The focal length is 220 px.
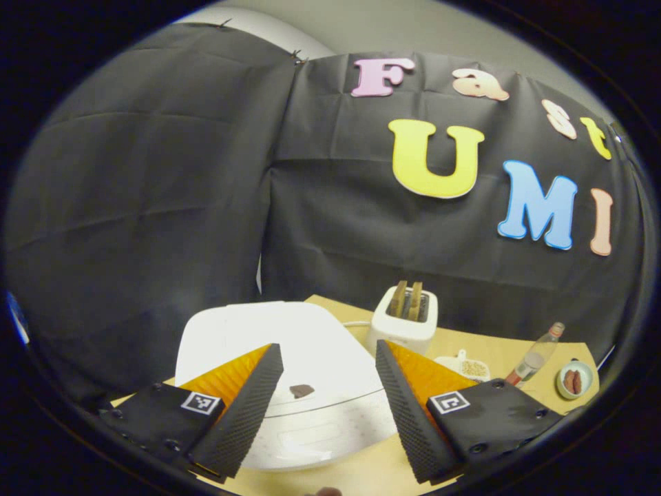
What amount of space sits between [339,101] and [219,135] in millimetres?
495

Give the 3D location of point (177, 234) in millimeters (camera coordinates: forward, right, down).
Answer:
(621, -522, -56)

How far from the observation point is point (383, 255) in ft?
2.529

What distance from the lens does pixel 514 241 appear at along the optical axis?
0.569 m

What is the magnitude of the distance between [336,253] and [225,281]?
1.537 ft

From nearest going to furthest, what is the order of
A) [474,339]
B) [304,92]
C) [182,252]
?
[474,339] < [182,252] < [304,92]

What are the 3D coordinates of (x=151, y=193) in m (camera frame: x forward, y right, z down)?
(0.505, -0.569, -0.203)

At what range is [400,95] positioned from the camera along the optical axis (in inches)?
24.45

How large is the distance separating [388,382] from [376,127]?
84.3cm

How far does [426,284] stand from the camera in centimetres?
72.6

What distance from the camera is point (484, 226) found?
2.009ft

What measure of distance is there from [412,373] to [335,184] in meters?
0.774

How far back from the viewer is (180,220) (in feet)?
2.033

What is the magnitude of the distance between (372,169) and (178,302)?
899 mm

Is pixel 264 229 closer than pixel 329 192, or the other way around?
pixel 329 192

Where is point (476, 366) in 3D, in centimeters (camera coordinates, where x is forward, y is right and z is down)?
(40.5, 38.9, 35.3)

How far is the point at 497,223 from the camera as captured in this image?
590 mm

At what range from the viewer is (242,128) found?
692 mm

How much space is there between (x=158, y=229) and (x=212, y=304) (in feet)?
1.342

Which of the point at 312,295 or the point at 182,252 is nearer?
the point at 182,252

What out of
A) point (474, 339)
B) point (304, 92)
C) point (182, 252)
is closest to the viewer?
point (474, 339)

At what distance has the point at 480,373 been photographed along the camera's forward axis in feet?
1.216
